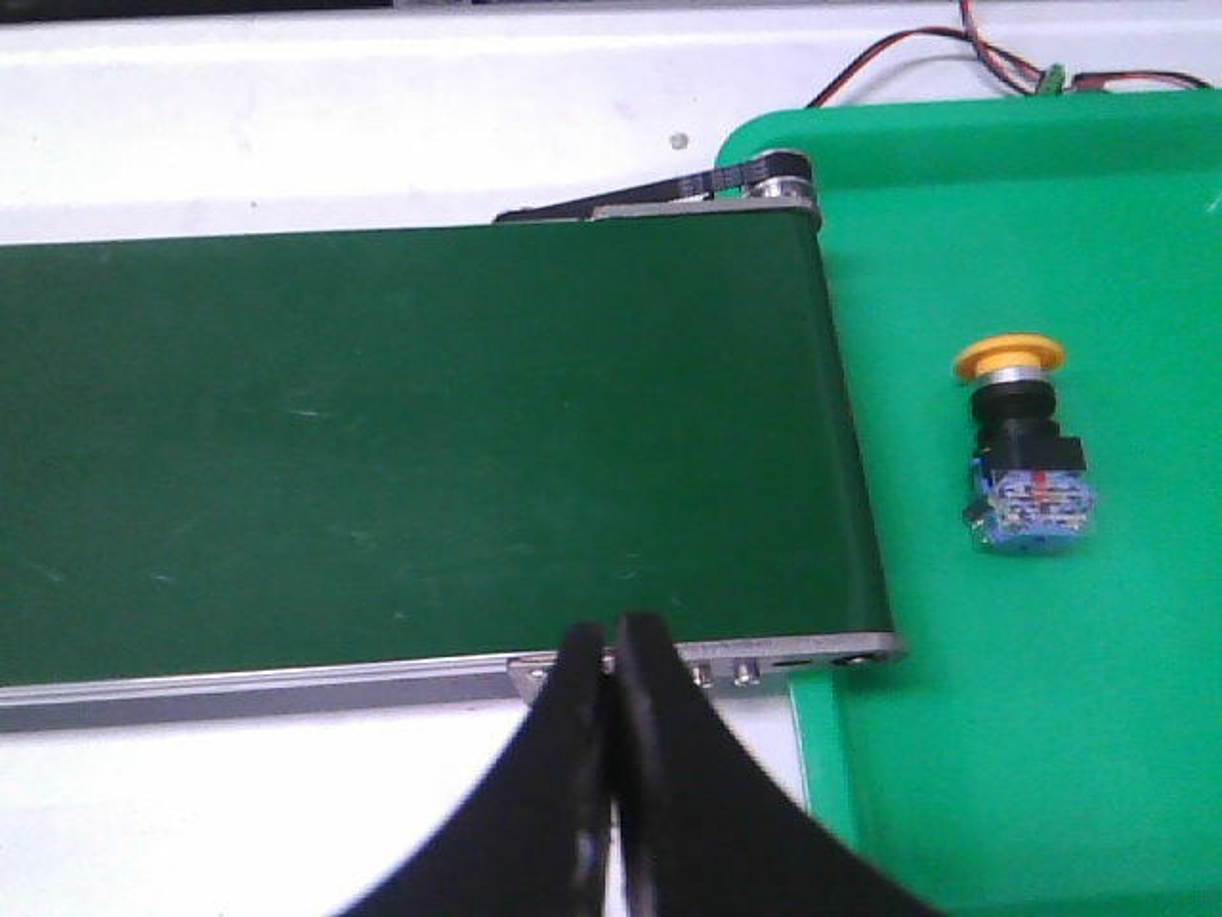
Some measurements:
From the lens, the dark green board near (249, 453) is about 28 centimeters away.
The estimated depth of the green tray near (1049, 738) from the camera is 32 centimeters.
